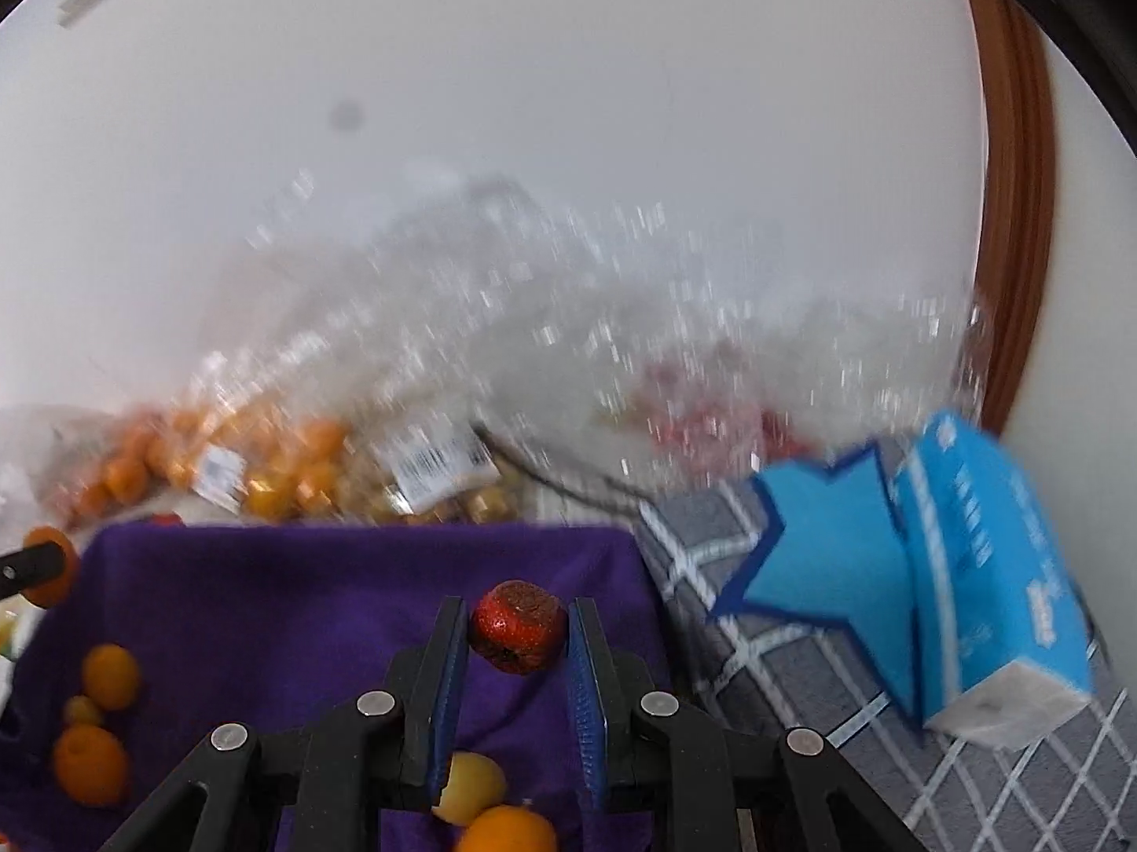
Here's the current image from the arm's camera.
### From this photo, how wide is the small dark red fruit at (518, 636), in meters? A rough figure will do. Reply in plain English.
Edge to edge, the small dark red fruit at (518, 636) spans 0.02 meters.

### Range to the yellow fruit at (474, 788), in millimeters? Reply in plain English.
Measured from the camera, the yellow fruit at (474, 788) is 138 millimeters away.

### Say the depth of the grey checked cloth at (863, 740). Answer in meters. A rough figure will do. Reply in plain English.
The camera is separated from the grey checked cloth at (863, 740) by 0.11 meters.

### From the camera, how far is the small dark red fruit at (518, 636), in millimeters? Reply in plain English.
The camera sees the small dark red fruit at (518, 636) at a depth of 109 millimeters.

